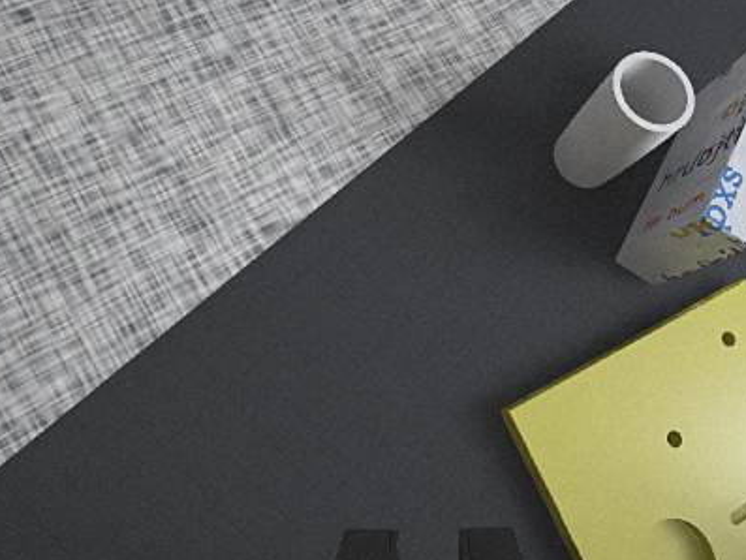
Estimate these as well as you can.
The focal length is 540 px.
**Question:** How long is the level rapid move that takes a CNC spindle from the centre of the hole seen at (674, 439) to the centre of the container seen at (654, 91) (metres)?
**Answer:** 0.140

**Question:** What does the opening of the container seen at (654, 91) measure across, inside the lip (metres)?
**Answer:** 0.030

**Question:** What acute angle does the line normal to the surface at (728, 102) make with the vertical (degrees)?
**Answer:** 90

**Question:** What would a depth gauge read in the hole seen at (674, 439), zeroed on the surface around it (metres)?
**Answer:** 0.008

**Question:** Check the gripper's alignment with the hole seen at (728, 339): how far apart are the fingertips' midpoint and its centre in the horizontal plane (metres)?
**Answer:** 0.178

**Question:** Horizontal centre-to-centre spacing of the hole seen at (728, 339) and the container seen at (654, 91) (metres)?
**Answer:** 0.111

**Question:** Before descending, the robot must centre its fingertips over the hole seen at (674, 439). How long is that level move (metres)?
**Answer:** 0.136

